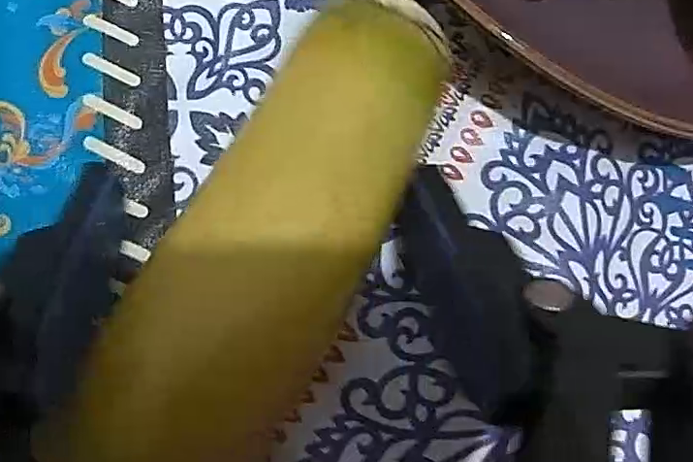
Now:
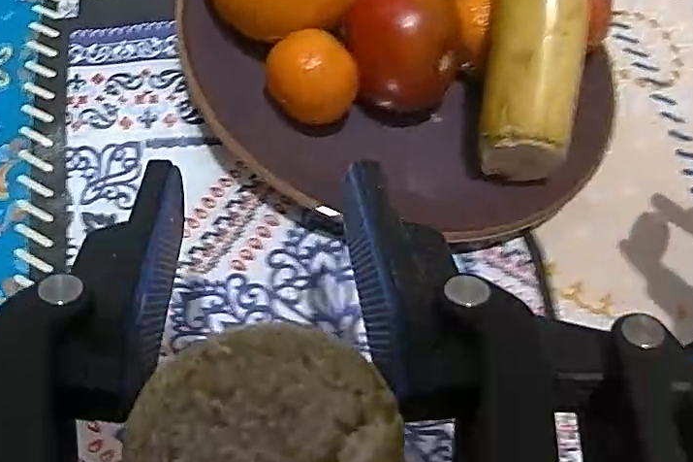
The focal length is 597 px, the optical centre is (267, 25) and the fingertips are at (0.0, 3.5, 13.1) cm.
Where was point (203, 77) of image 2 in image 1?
out of view
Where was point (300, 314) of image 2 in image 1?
[543, 253]
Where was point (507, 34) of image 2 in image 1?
out of view
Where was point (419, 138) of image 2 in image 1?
[630, 14]
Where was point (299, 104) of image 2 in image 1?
out of view
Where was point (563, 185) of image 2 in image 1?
out of view
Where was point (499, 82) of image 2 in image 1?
out of view
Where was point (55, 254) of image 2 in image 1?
[151, 185]
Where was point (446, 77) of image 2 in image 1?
out of view
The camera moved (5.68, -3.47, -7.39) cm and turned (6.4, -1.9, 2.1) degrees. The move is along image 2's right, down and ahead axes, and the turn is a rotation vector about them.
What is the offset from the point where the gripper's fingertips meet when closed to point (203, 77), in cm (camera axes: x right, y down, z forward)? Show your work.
Match in image 1: out of view, so can't triangulate
Estimated depth: about 22.1 cm
Right of the camera = (x - centre x) * depth / focal length = (203 - 267) * 22.1 / 597 = -2.4 cm
Down from the camera = (y - centre y) * depth / focal length = (77 - 25) * 22.1 / 597 = 1.9 cm
Offset = (right, down, depth) - fingertips = (-2.4, 1.9, 22.1) - (0.0, 3.5, 13.1) = (-2.4, -1.6, 9.0) cm
Between the fingers? no
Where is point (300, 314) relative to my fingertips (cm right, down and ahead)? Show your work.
Match in image 1: (543, 253)
Lens distortion: too large to triangulate
Estimated depth: about 18.0 cm
Right of the camera: about 1.1 cm
Down from the camera: about 9.5 cm
Offset = (right, down, depth) - fingertips = (1.1, 9.5, 18.0) - (0.0, 3.5, 13.1) = (1.1, 6.0, 4.9) cm
Between the fingers? no
